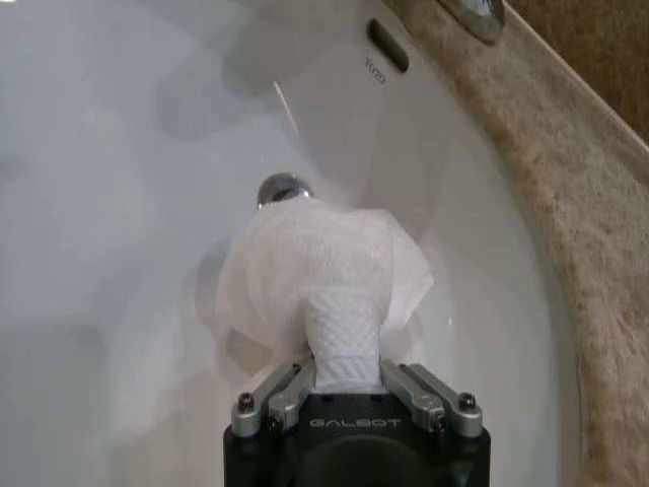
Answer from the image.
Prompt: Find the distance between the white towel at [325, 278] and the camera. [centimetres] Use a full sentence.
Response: From the viewpoint of this photo, the white towel at [325, 278] is 17.4 cm away.

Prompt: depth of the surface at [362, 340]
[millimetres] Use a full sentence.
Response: The depth of the surface at [362, 340] is 159 mm.

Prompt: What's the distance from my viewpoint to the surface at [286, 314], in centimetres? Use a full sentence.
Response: The camera is separated from the surface at [286, 314] by 17.7 cm.

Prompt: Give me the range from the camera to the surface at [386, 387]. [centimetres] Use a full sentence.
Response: The camera is separated from the surface at [386, 387] by 14.8 cm.

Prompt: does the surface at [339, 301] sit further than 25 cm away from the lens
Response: no

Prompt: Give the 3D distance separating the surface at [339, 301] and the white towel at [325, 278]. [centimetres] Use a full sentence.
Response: In the real scene, the surface at [339, 301] and the white towel at [325, 278] are separated by 1.3 cm, point to point.

